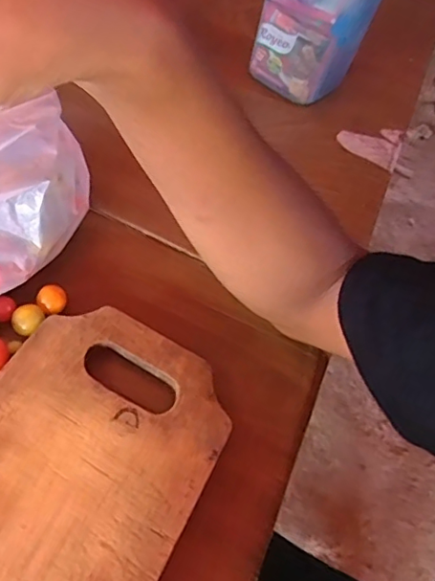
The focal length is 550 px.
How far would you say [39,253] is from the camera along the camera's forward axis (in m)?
0.34

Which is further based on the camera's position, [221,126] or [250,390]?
[250,390]

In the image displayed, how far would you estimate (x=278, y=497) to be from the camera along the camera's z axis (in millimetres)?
337

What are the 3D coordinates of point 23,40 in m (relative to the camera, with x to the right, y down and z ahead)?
(-0.049, -0.063, 0.129)

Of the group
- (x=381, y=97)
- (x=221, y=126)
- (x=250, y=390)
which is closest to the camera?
(x=221, y=126)

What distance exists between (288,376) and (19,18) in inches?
11.78

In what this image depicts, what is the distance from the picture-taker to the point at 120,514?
0.971 ft

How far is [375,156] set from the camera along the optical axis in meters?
0.54

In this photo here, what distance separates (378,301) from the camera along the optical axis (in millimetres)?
293

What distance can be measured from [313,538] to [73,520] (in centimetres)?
88.2

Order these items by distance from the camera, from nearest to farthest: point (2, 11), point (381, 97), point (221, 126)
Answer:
point (2, 11) < point (221, 126) < point (381, 97)

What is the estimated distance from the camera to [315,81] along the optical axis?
0.53 metres

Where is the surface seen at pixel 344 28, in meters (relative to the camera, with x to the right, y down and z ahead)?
(0.114, -0.236, 0.486)

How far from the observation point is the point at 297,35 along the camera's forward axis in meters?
0.50

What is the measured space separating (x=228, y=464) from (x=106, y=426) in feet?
0.25

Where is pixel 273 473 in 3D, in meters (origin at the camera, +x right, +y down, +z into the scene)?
(0.032, 0.107, 0.343)

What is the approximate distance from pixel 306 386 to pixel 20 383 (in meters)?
0.18

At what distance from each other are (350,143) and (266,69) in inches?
4.43

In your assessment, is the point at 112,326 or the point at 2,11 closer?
the point at 2,11

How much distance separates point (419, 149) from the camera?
188.6 cm

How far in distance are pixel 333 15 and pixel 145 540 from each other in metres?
0.43

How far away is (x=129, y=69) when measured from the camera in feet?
0.50

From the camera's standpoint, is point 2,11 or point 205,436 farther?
point 205,436
